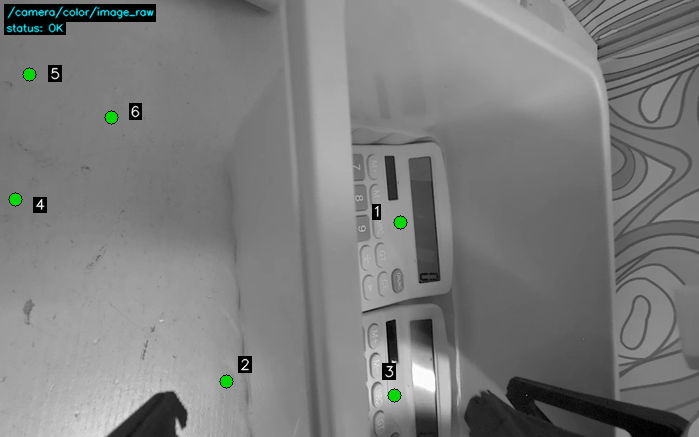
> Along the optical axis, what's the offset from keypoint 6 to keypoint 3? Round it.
The gap is 8 centimeters.
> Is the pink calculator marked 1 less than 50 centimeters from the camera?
yes
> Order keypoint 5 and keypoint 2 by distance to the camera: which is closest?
Should be keypoint 5.
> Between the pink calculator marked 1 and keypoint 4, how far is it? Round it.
I get 23 centimeters.
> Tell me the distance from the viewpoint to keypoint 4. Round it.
Its depth is about 14 centimeters.
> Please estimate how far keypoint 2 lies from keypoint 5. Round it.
Roughly 19 centimeters in a straight line.
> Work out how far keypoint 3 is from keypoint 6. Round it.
They're about 25 centimeters apart.
